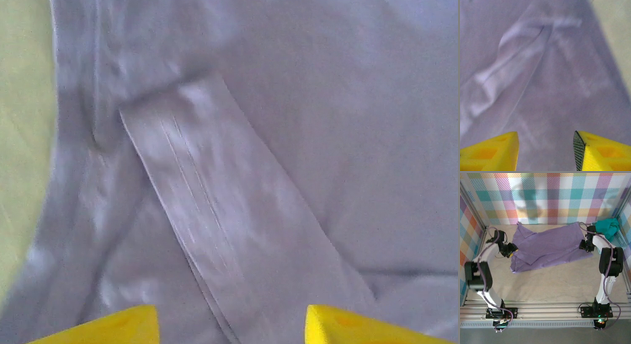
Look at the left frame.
the t-shirt seen at (343, 121) horizontal offset from tool tip (centimetres; positive means right): 7.6
the t-shirt seen at (343, 121) up/down offset (gripper frame) (centimetres; count down as positive): -2.2
